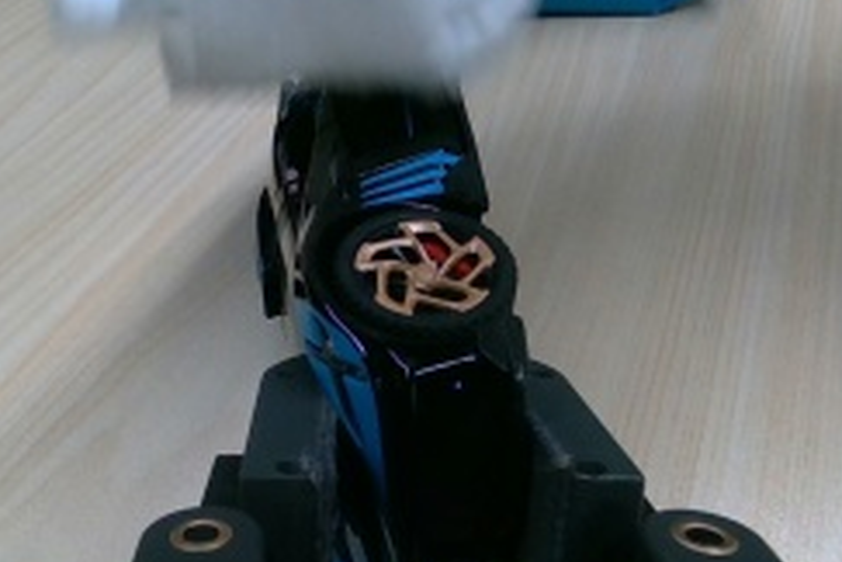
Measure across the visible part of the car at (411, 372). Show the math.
Real size ≈ 2.4 cm
Edge pixels: (320, 382), (524, 361)
Apparent size = sqrt((524 - 320)^2 + (382 - 361)^2) = 205 px
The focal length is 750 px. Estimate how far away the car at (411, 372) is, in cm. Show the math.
Distance = focal length * real size / apparent size = 750 * 2.4 / 205 = 8.8 cm
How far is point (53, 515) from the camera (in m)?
0.144
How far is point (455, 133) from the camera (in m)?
0.100
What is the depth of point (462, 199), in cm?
9.7
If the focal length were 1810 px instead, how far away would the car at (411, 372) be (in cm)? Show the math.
Distance = focal length * real size / apparent size = 1810 * 2.4 / 205 = 21.2 cm
